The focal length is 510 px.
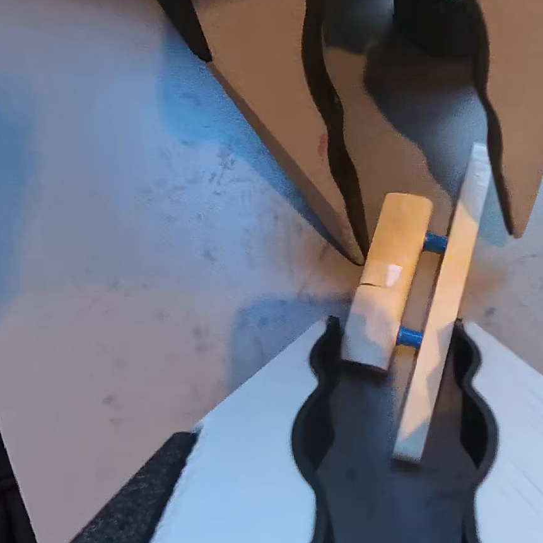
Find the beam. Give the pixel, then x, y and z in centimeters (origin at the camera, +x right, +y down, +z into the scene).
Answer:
[465,217], at (6.1, -1.7, 15.5)

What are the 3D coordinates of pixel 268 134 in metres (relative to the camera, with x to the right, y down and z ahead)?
(0.002, -0.031, 0.136)

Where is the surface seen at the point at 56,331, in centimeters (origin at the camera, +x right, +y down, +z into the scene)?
(-6.2, 2.1, 17.5)

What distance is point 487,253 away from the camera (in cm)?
15.4

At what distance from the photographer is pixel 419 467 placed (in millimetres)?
132

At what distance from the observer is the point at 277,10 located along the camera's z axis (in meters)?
0.120

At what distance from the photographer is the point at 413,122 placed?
0.179 meters

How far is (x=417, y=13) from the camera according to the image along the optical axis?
17.9 centimetres

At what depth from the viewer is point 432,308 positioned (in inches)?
5.68

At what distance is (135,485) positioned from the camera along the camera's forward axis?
85 mm

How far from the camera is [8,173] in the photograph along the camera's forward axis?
202 mm

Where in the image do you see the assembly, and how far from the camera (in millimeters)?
(441, 295), 145 millimeters
